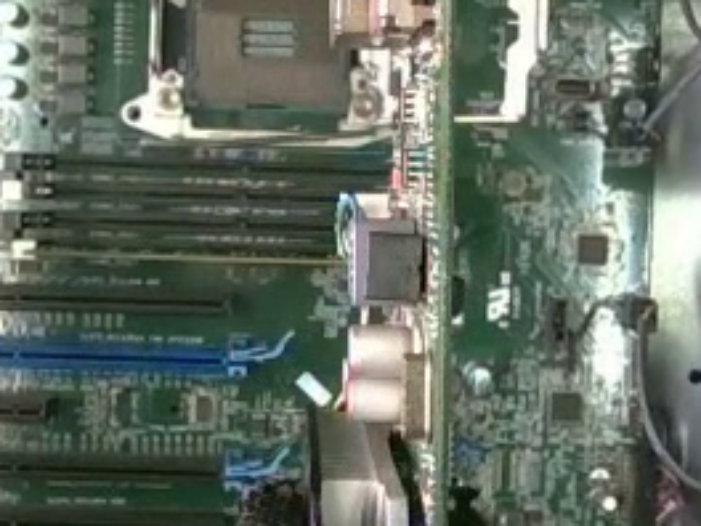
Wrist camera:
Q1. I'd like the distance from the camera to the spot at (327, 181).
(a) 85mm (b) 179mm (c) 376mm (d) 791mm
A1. (c)

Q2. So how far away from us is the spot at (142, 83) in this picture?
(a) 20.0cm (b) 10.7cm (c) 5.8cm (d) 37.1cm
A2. (d)

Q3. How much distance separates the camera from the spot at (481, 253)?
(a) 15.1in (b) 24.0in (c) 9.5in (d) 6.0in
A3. (a)

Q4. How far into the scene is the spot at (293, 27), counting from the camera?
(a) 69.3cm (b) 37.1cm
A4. (b)

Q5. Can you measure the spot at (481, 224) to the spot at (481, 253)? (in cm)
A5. 1.1cm

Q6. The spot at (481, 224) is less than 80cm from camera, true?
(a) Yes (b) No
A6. (a)

